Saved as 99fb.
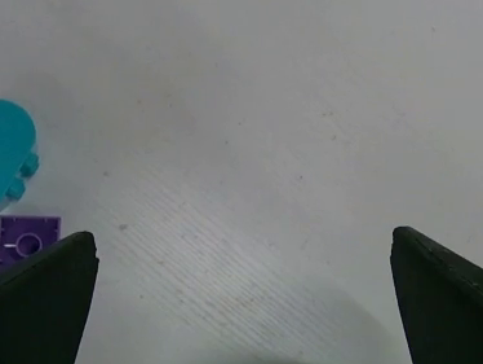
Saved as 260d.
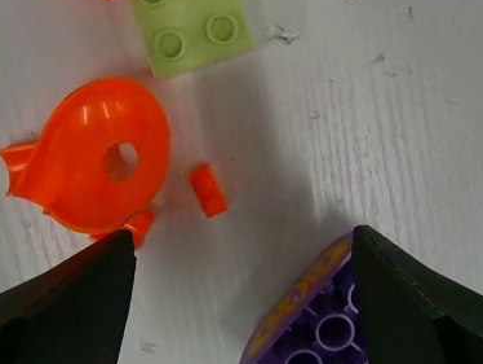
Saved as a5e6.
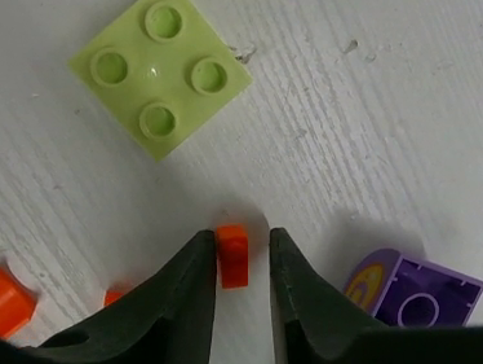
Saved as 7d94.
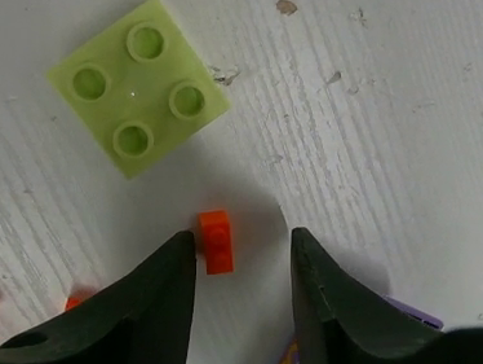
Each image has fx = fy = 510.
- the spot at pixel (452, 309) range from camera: 0.18 m
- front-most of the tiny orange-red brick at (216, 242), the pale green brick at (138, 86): the pale green brick
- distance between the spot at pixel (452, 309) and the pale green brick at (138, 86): 0.13 m
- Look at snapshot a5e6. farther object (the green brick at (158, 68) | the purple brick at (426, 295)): the purple brick
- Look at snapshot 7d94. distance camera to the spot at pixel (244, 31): 0.14 m
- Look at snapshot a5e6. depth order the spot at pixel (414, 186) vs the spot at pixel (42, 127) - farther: the spot at pixel (414, 186)
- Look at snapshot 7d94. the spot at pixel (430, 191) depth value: 0.16 m
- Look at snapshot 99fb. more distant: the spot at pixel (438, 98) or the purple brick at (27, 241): the spot at pixel (438, 98)
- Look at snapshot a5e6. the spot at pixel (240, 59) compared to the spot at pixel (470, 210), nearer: the spot at pixel (240, 59)
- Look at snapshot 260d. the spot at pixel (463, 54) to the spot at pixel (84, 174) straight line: 0.13 m
